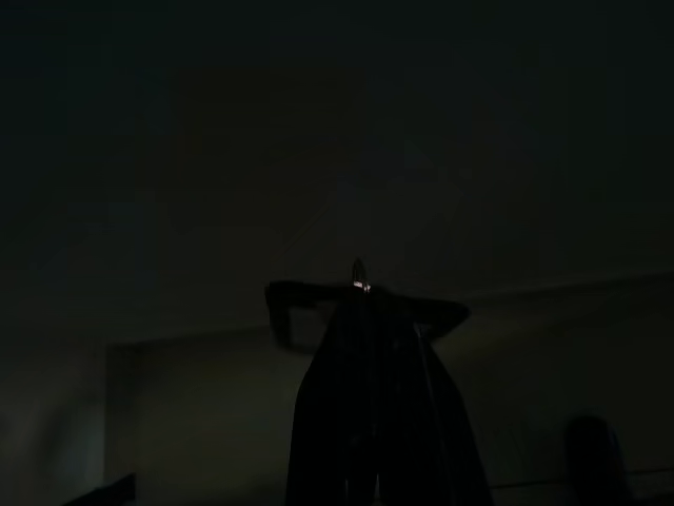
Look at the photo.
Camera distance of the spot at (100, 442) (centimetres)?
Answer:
61.4 cm
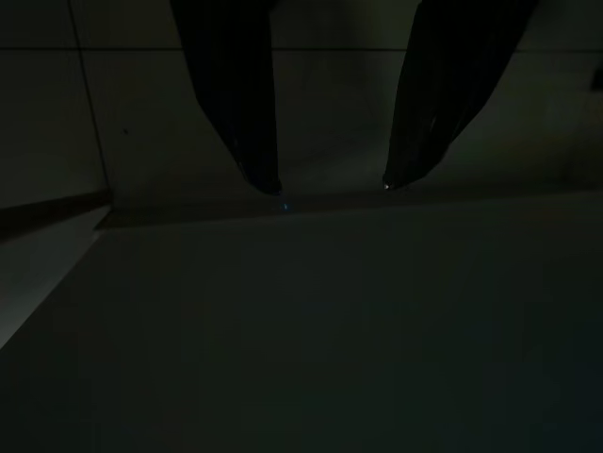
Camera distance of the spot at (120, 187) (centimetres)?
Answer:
68.6 cm
